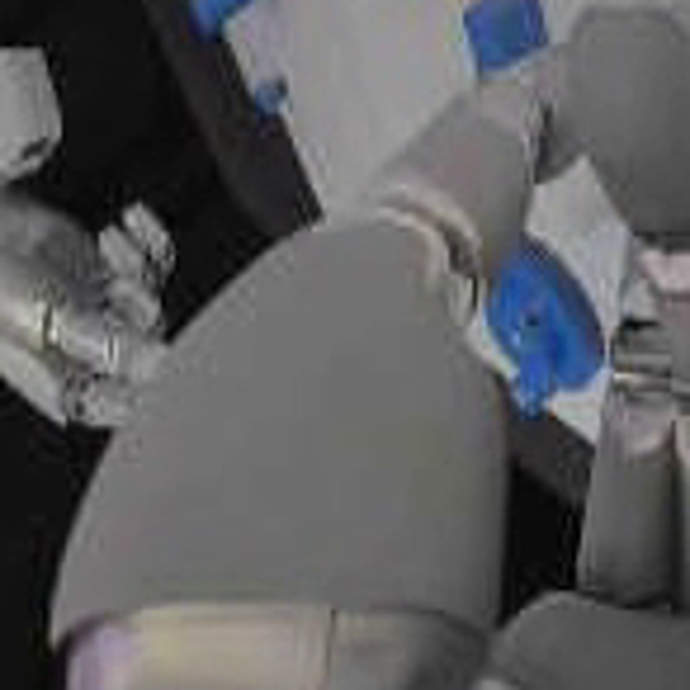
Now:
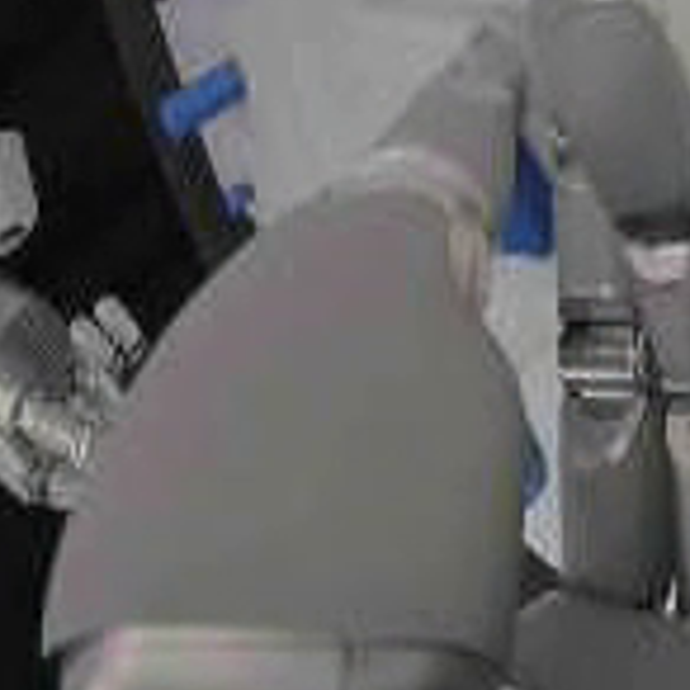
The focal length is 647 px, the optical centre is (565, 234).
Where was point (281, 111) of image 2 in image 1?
out of view
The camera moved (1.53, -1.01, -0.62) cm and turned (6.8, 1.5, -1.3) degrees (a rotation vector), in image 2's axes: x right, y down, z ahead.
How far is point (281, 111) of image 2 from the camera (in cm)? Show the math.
Same point in image 1: out of view, so can't triangulate
Estimated depth ≈ 27.7 cm
